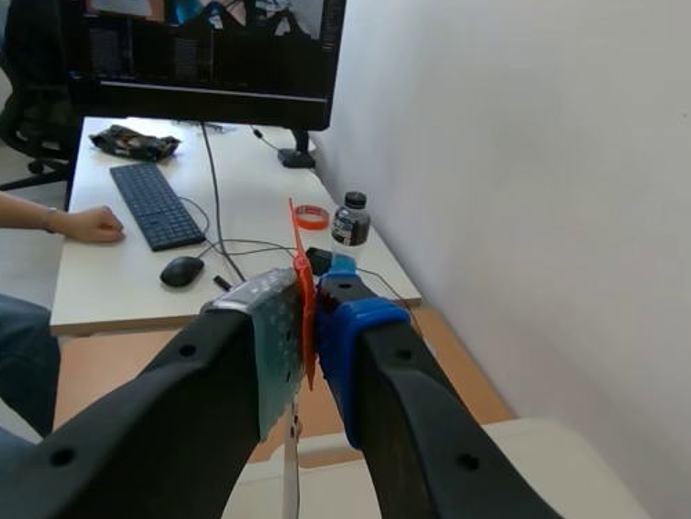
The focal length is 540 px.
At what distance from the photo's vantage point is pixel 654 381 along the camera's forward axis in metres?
0.640

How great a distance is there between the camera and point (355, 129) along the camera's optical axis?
1492 mm

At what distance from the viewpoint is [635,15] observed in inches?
25.65

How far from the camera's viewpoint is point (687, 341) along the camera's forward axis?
599 mm

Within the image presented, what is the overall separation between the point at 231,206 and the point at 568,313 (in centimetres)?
84.3

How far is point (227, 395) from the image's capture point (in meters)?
0.093

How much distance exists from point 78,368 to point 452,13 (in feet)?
2.953

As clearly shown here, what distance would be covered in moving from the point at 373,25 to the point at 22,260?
1653 millimetres

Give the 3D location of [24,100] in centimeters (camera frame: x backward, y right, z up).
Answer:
(-220.0, -128.1, 63.4)

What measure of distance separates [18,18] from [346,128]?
144.3cm

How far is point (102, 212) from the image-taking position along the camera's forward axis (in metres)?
1.117

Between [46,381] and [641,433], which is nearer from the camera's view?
[641,433]

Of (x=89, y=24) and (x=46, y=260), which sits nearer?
(x=89, y=24)

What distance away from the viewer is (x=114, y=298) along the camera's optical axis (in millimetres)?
977

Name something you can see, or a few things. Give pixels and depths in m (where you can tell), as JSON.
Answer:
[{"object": "orange handle", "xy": [301, 267]}, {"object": "monitor", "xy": [196, 32], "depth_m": 1.209}]

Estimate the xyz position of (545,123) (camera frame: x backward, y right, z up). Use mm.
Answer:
(-803, 298, 202)

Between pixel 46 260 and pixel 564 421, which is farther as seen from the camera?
pixel 46 260

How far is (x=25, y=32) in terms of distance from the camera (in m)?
2.089
